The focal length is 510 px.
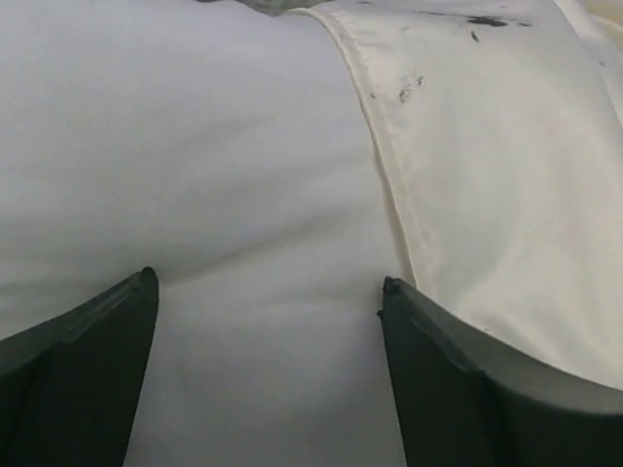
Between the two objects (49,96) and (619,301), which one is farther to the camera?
(619,301)

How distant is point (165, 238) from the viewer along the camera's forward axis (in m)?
0.142

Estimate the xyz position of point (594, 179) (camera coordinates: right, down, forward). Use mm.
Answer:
(100, -19, 183)

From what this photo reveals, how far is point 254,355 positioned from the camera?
14.3cm

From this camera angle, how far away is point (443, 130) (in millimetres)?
171

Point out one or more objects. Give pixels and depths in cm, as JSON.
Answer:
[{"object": "bare pillow", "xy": [68, 144], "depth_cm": 13.5}]

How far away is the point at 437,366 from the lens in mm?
98

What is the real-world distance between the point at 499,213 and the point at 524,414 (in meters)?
0.119

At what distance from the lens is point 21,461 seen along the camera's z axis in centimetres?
7.7

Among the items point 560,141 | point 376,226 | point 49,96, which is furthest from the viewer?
point 560,141

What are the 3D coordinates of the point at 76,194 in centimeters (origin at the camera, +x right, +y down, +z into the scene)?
(-6.3, -1.1, 13.4)

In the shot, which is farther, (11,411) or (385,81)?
(385,81)

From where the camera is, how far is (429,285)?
16.0 centimetres

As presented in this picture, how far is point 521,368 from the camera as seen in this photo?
85 millimetres

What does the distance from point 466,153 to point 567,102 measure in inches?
1.82

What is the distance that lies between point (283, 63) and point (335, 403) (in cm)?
10.5

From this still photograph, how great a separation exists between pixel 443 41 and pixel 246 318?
0.394ft

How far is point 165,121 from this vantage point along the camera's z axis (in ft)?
0.467
